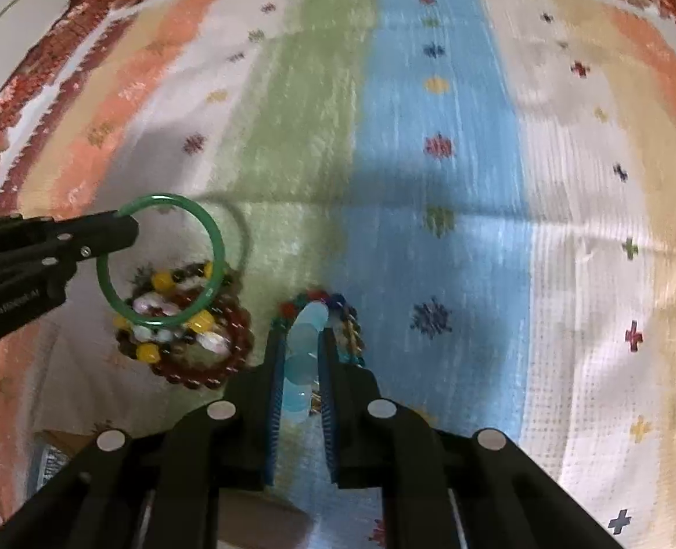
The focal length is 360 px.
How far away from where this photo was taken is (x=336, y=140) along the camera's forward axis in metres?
0.240

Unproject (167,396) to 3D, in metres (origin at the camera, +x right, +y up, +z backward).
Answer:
(-0.103, -0.077, -0.194)

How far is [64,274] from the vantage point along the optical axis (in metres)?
0.109

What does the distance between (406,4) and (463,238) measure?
0.285 metres

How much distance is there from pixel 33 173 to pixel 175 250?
285 millimetres

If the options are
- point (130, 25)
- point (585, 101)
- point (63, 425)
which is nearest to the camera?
point (63, 425)

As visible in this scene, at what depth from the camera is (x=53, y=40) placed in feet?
1.504

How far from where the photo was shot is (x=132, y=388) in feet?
0.647

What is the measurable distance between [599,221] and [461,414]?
0.152m

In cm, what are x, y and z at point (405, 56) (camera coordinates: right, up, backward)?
(6.3, 18.7, -26.4)

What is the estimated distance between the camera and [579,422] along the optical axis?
0.494ft

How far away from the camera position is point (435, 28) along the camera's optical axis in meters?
0.275

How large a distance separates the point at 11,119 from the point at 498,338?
0.737 meters

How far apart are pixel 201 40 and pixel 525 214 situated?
15.07 inches

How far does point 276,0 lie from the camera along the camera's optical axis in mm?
337

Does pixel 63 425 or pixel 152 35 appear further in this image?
pixel 152 35

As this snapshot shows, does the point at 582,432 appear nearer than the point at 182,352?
Yes

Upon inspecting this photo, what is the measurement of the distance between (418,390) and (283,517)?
0.095 metres

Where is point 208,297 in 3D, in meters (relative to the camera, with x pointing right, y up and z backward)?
(-0.073, -0.013, -0.193)

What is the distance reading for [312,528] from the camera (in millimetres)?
155

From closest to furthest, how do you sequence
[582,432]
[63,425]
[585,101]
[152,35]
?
[582,432], [63,425], [585,101], [152,35]

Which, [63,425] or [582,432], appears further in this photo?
[63,425]

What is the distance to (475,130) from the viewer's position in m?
0.224
